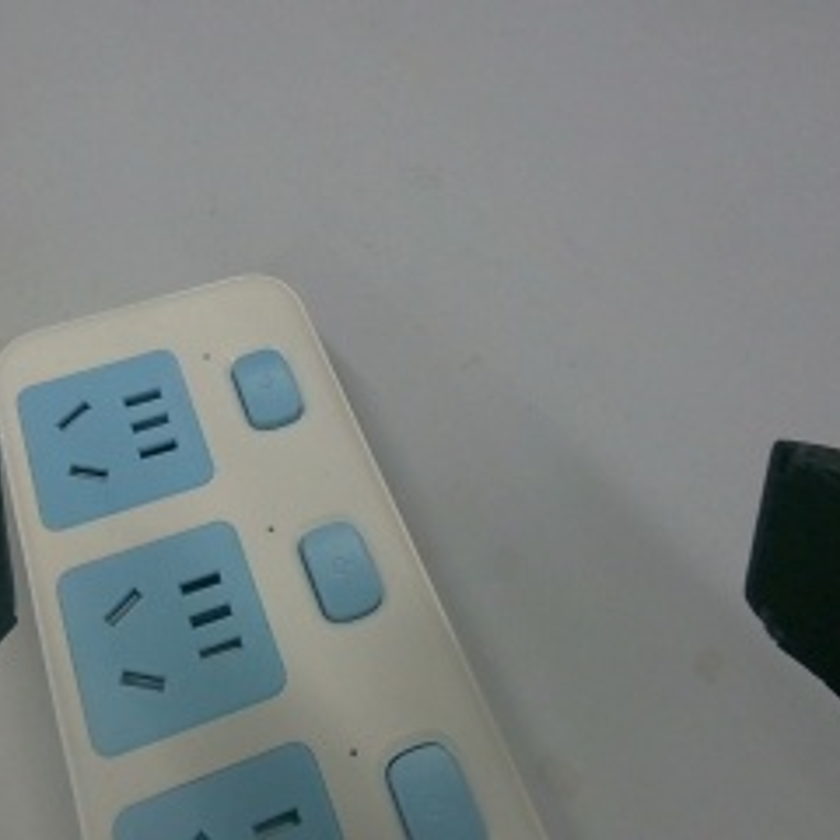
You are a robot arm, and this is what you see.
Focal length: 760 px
Down or up in the picture: which way must the small blue switch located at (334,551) go to end up at the power strip?
down
Which direction must the power strip be moved, horizontally, to be centred in the photograph?
right
